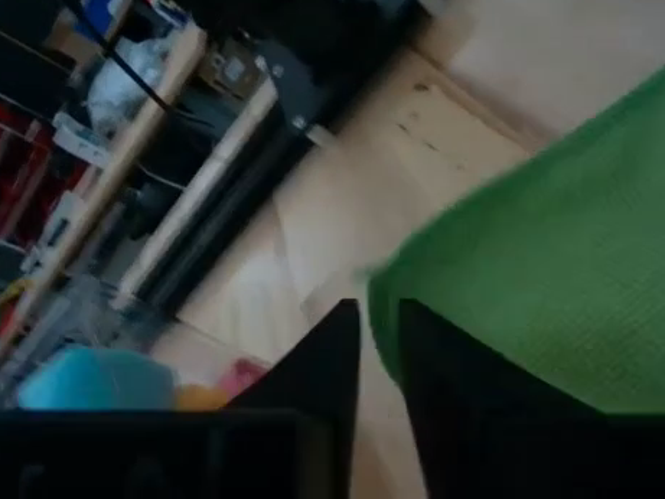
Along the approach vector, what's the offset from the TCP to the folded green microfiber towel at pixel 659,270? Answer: Approximately 2.1 centimetres
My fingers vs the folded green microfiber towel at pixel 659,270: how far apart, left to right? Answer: 7.6 centimetres right
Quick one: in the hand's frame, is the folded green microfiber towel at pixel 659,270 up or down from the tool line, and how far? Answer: 0.5 centimetres up
